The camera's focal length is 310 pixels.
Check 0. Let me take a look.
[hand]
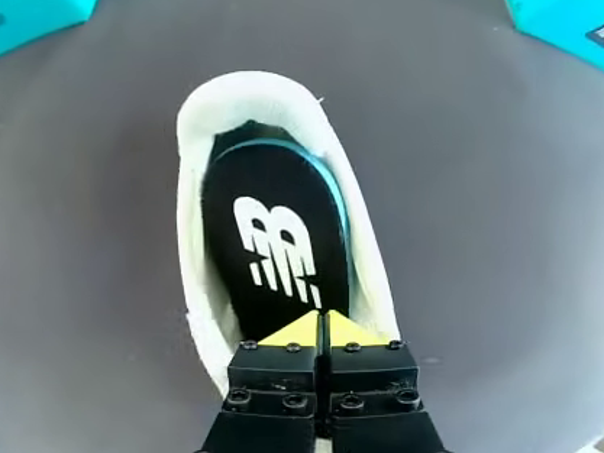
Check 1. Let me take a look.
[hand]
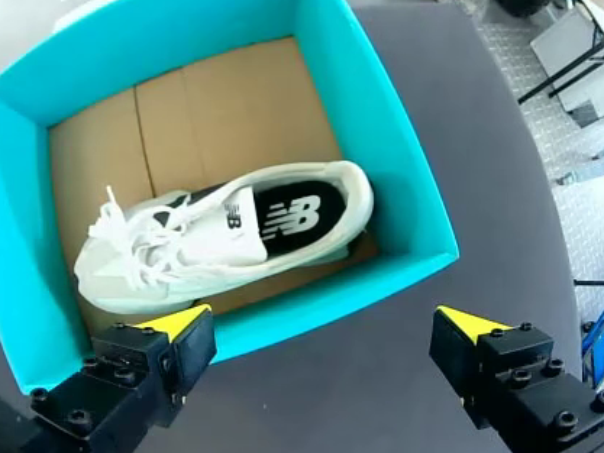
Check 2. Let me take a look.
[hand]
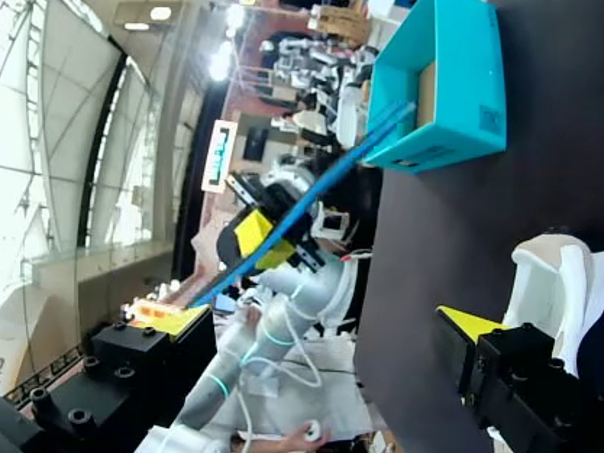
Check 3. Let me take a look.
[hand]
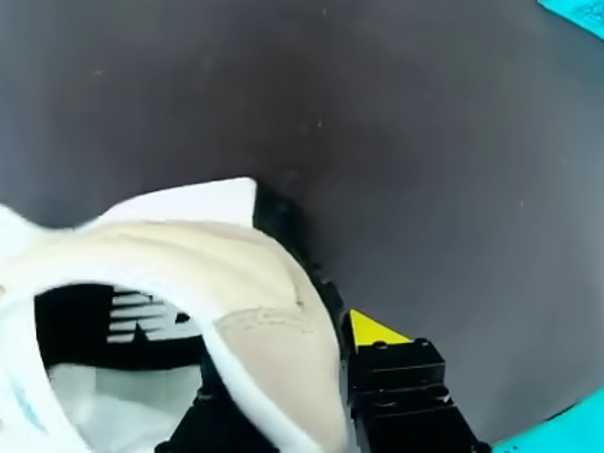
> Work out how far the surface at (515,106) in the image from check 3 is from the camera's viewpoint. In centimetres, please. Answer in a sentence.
The scene depth at the surface at (515,106) in the image from check 3 is 13.7cm.
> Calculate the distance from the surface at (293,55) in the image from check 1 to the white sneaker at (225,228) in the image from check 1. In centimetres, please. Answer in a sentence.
In the real scene, the surface at (293,55) in the image from check 1 and the white sneaker at (225,228) in the image from check 1 are separated by 24.2cm, point to point.
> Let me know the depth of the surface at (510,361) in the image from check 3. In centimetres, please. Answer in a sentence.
In camera coordinates, the surface at (510,361) in the image from check 3 has a depth of 18.6cm.
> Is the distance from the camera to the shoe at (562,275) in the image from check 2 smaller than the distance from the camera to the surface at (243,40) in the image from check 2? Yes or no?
Yes
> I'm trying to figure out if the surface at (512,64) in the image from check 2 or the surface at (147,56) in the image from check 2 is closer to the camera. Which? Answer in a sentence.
Between the surface at (512,64) in the image from check 2 and the surface at (147,56) in the image from check 2, the lens is nearest to the surface at (512,64) in the image from check 2.
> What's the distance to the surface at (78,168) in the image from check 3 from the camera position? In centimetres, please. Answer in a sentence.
Relative to the camera, the surface at (78,168) in the image from check 3 sits at a depth of 14.6cm.
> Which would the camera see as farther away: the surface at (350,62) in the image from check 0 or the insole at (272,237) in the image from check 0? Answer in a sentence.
Out of the surface at (350,62) in the image from check 0 and the insole at (272,237) in the image from check 0, the one further from the camera is the surface at (350,62) in the image from check 0.
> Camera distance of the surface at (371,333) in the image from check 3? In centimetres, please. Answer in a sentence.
The depth of the surface at (371,333) in the image from check 3 is 9.7cm.
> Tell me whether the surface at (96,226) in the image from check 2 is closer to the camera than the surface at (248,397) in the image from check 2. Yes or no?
No
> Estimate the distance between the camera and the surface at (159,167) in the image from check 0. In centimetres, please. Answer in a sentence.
Relative to the camera, the surface at (159,167) in the image from check 0 sits at a depth of 18.9cm.
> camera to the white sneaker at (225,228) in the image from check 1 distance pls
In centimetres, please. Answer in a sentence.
The white sneaker at (225,228) in the image from check 1 appears at a camera distance of 20.8cm.
